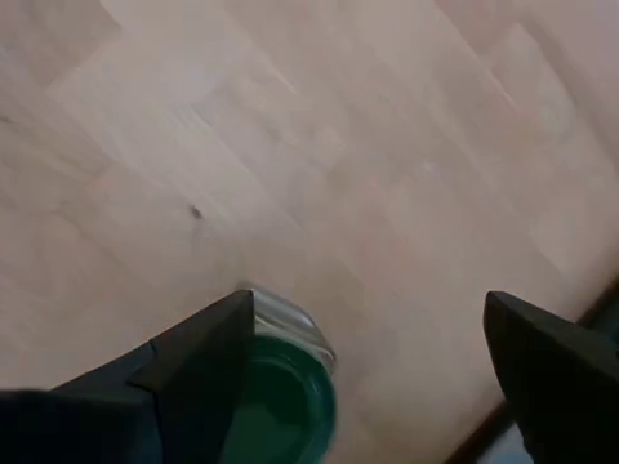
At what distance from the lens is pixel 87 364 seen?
208 millimetres

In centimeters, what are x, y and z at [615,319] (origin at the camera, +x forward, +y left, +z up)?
(22.9, -17.6, -5.0)

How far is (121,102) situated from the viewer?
21.5 centimetres

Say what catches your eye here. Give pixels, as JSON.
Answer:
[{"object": "green lid", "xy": [283, 396]}]

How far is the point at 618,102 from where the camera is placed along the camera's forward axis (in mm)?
246

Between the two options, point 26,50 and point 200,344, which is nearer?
point 200,344

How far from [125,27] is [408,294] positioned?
0.663ft

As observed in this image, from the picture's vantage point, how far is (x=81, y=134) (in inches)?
8.36

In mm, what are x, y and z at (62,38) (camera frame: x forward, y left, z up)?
(213, 123, 97)

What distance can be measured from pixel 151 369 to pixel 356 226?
6.64 inches

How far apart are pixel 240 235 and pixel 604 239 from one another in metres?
0.213

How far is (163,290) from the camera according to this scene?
8.40 inches

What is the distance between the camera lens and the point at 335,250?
22.3 centimetres

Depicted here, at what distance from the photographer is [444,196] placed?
0.758 ft

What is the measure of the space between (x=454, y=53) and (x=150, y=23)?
166mm

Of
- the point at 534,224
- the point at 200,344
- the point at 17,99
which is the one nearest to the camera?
the point at 200,344

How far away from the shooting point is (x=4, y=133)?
209 millimetres

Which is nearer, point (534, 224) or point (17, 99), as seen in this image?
point (17, 99)
